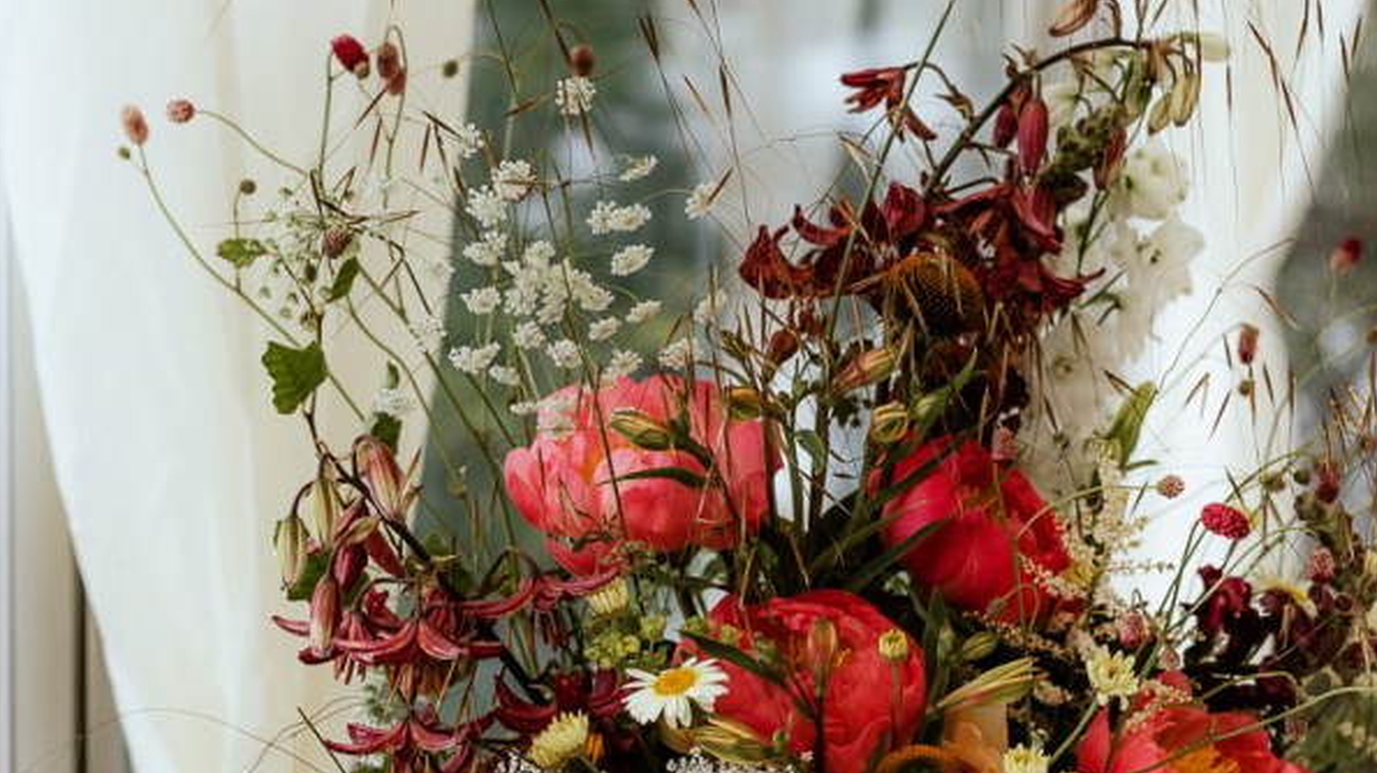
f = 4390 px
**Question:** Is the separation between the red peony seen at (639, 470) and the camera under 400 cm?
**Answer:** Yep.

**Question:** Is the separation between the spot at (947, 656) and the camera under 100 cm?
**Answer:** Nope.

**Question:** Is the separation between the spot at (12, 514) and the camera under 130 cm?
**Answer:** Nope.

